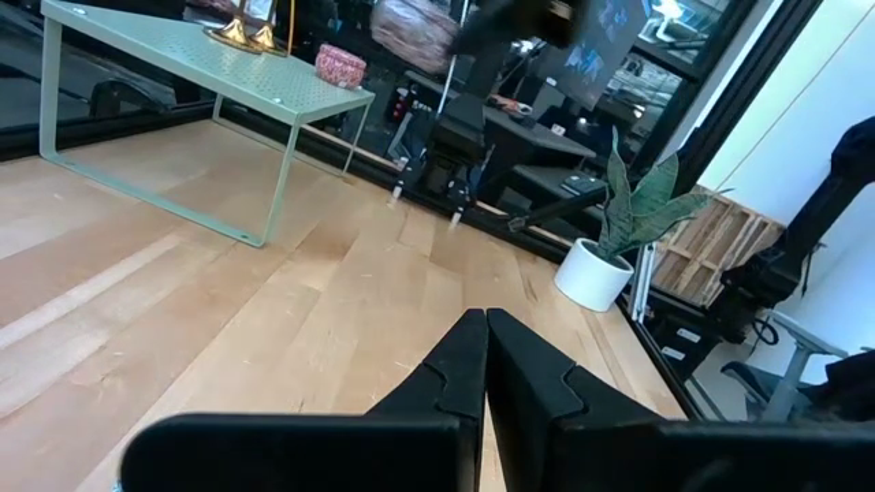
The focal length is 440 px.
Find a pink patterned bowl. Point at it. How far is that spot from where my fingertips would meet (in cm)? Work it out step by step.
Where the fingertips would meet: pixel (482, 328), depth ≈ 11.0 cm
Pink patterned bowl: pixel (342, 66), depth ≈ 56.7 cm
Forward = object depth − fingertip depth = 56.7 − 11.0 = 45.7 cm
Right of the fingertips ≈ -13.7 cm
Down from the fingertips ≈ -25.6 cm
Total distance = √(forward² + right² + down²) = √(45.7² + (-13.7)² + (-25.6)²) = 54.1 cm
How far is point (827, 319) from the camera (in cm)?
175.8
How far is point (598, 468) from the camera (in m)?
0.046
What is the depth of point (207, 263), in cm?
37.1
